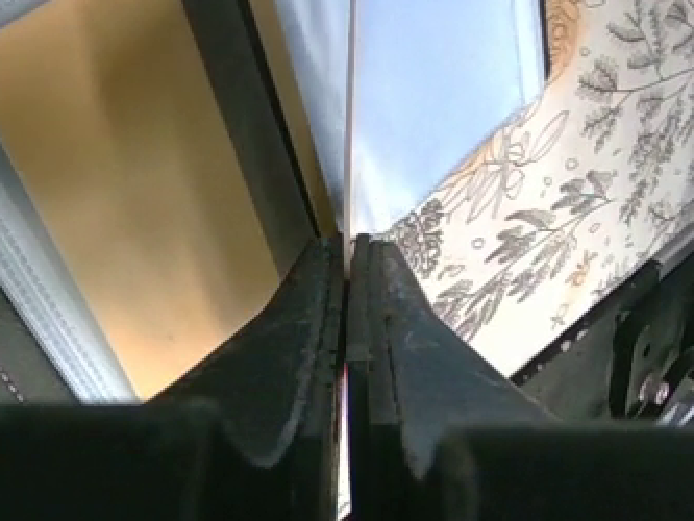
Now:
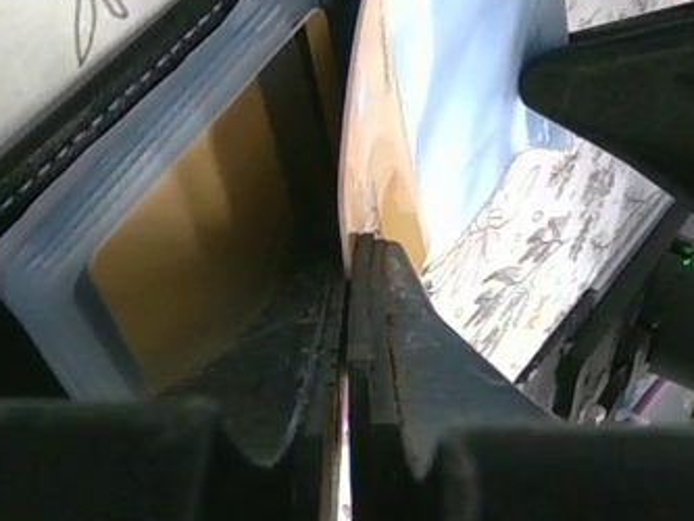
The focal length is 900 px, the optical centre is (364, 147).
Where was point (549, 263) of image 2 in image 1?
[593, 218]
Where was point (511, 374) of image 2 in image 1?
[554, 327]
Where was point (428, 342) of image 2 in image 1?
on the gripper
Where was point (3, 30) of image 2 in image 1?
out of view
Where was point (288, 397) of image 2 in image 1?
on the gripper
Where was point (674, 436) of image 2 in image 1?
on the gripper
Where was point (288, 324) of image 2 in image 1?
on the gripper
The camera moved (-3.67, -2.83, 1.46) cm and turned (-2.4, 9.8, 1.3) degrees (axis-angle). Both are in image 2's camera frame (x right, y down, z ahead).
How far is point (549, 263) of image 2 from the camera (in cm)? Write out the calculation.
Same point in image 1: (593, 218)
Lens distortion: small
With the camera's turn undone = (593, 218) rotated by (2.4, -9.8, -1.3) degrees = (435, 175)
Shift in x = 435 - 549 = -114 px
Pixels from centre = 435 - 364 = 71 px
Depth = (focal length * move right - pixels from centre * move ahead) / shift = (900 * (-3.67) - 71 * 1.46) / (-114) = (-3303 - 103.66) / (-114) = -3406.66 / (-114) = 29.9 cm
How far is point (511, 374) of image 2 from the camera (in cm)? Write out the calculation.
Same point in image 1: (554, 327)
Lens distortion: small
With the camera's turn undone = (554, 327) rotated by (2.4, -9.8, -1.3) degrees = (400, 282)
Shift in x = 400 - 511 = -111 px
Pixels from centre = 400 - 364 = 36 px
Depth = (focal length * move right - pixels from centre * move ahead) / shift = (900 * (-3.67) - 36 * 1.46) / (-111) = (-3303 - 52.56) / (-111) = -3355.56 / (-111) = 30.2 cm
